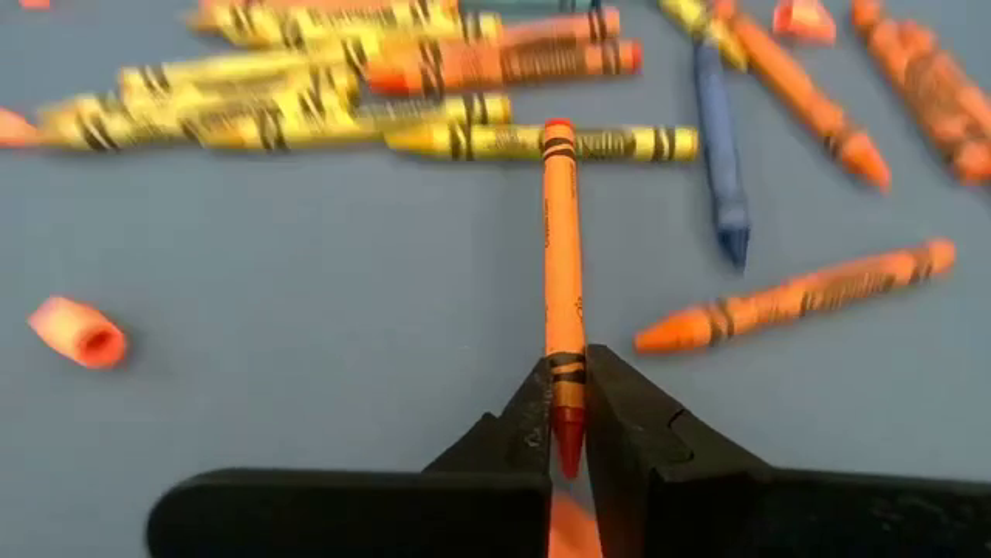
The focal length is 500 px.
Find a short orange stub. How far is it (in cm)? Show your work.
Location: (67, 323)
Edge pixels: (65, 356), (92, 309)
Size in pixels = sqrt((92 - 65)^2 + (356 - 309)^2) = 54 px
Physical size: about 1.1 cm
Depth = focal length * physical size / size in pixels = 500 * 1.1 / 54 = 10.2 cm
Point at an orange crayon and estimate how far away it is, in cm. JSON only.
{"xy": [821, 292], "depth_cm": 12.6}
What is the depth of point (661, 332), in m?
0.119
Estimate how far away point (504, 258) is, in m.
0.133
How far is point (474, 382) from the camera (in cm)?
11.6
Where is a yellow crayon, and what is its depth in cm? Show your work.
Location: (281, 132)
Edge pixels: (200, 140), (510, 107)
Size in pixels = sqrt((510 - 200)^2 + (140 - 107)^2) = 312 px
Physical size: about 9.1 cm
Depth = focal length * physical size / size in pixels = 500 * 9.1 / 312 = 14.6 cm
